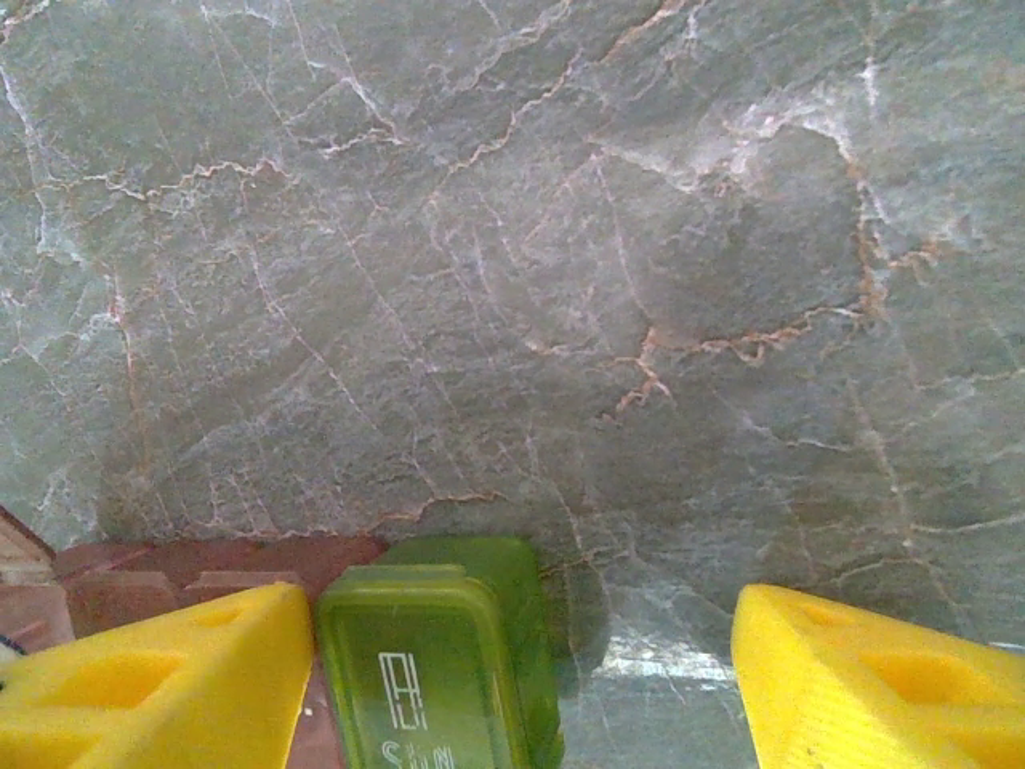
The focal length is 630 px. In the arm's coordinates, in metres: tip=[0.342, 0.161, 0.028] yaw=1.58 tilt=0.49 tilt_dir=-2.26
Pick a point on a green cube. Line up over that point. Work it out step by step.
Green cube: pixel (433, 633)
Where the gripper would land: (521, 614)
Offset right in the image ≈ -0.009 m
Offset up in the image ≈ 0.000 m
Image right, in the arm's axes = (cos(yaw), sin(yaw)) = (cos(1.58), sin(1.58)) = (-0.009, 1.000)
Image up, in the arm's axes = (-sin(yaw), cos(yaw)) = (-1.000, -0.009)
Move = offset right * image right + offset up * image up = -0.009 * (-0.009, 1.000) + 0.000 * (-1.000, -0.009) = (0.000, -0.009) m
Goal = tip + move = (0.342, 0.161) + (0.000, -0.009) = (0.342, 0.152) m
Distance to move = sqrt(0.000^2 + (-0.009)^2) = 0.009 m
Lined up before moving (within 0.02 m)? 0.009 < 0.02, so yes
